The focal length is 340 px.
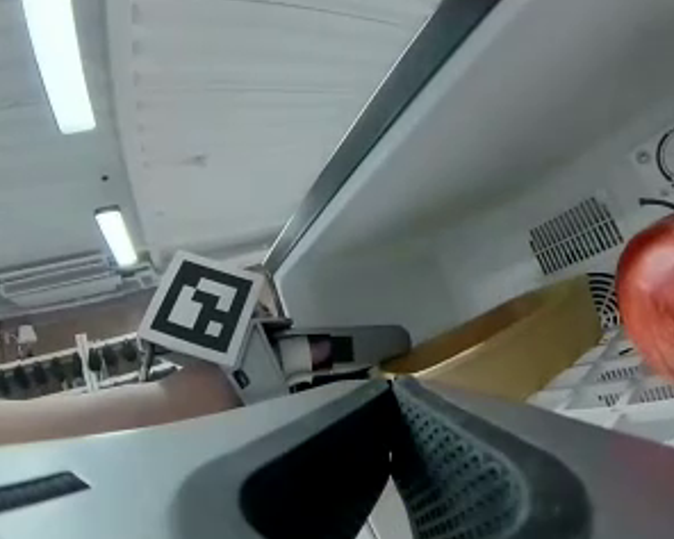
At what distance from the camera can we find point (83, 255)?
3.506m

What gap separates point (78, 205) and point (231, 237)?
1995 millimetres

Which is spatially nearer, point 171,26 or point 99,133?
point 171,26

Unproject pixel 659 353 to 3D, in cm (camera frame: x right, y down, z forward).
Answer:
(10.5, 3.4, 8.7)

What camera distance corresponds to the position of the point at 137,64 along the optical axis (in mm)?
1666

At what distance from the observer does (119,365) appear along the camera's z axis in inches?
141.17

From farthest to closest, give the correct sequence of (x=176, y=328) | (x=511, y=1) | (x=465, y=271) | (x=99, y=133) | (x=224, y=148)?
(x=224, y=148) > (x=99, y=133) > (x=465, y=271) > (x=176, y=328) > (x=511, y=1)

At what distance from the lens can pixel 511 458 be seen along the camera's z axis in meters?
0.064

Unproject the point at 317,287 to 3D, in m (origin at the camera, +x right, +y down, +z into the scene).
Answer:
(-0.020, 0.019, 0.356)

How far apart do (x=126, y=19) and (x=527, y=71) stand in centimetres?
180.8

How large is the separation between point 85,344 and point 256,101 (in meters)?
3.164

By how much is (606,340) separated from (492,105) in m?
0.194

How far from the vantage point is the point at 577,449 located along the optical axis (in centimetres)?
6.2

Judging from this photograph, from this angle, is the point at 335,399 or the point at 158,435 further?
the point at 335,399

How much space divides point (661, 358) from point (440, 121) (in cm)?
12.3

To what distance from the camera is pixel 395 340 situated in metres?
0.269

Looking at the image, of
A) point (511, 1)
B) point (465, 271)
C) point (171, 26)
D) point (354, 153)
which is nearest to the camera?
point (511, 1)

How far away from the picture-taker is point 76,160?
2.217 metres

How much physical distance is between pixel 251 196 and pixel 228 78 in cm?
180.1

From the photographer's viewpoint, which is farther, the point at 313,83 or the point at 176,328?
the point at 313,83

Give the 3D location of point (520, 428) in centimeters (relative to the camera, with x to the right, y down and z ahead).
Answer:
(4.3, 4.0, 7.4)

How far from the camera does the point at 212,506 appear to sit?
55 mm

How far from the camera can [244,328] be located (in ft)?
0.726
